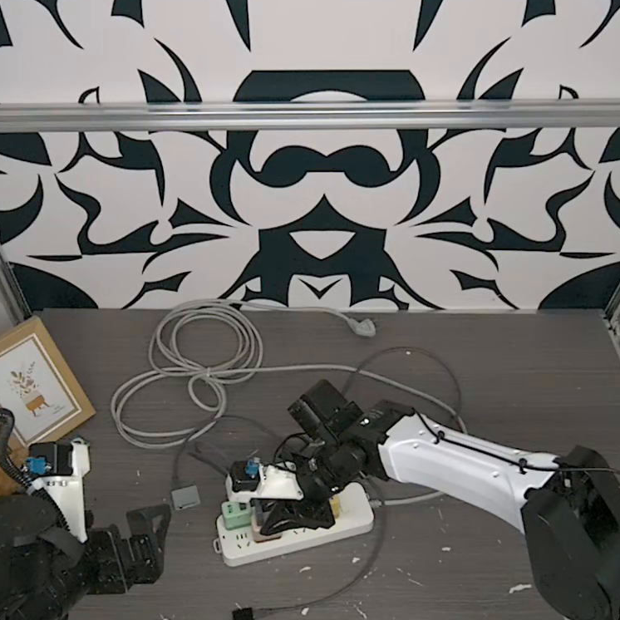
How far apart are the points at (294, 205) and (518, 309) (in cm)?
51.4
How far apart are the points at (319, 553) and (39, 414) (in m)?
0.500
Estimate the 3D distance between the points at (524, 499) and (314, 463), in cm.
29.7
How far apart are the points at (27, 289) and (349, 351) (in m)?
0.630
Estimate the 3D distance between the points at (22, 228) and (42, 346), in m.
0.267
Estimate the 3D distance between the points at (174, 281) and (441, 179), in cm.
52.3
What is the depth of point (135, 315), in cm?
123.5
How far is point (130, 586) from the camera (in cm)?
57.0
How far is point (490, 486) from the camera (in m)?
0.562
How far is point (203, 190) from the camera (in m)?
1.059
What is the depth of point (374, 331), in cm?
117.2
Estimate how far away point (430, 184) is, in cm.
105.7
